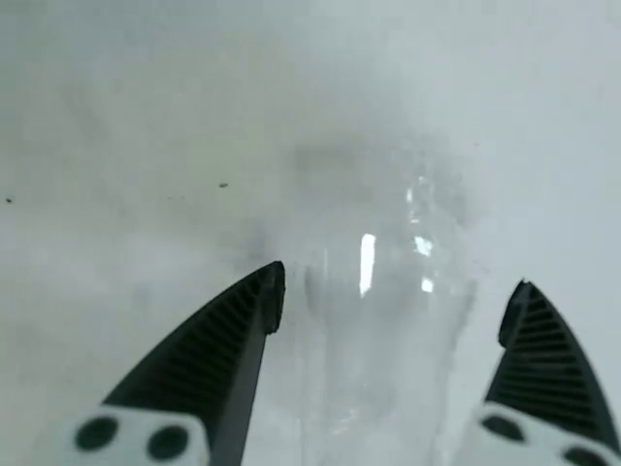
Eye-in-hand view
Q: Could you estimate how far the point at 406,37 is from the camera (m)? Tell me briefly.
A: The point at 406,37 sits about 0.118 m away.
Q: Could you estimate how far the point at 437,163 is from the camera (m)? Tell me briefly.
A: The point at 437,163 sits about 0.133 m away.
Q: Could you estimate how far the point at 519,241 is from the camera (m)? Tell me briefly.
A: The point at 519,241 sits about 0.147 m away.
Q: Could you estimate how far the point at 373,193 is from the camera (m)? Tell me briefly.
A: The point at 373,193 sits about 0.132 m away.
Q: Could you estimate how far the point at 405,313 is from the camera (m)? Tell me briefly.
A: The point at 405,313 sits about 0.149 m away.
Q: Could you estimate how far the point at 33,362 is from the camera (m)? Tell me briefly.
A: The point at 33,362 sits about 0.132 m away.
Q: Report the depth value at the point at 472,275. (Unit: m) Tell me briefly.
A: The depth is 0.149 m.
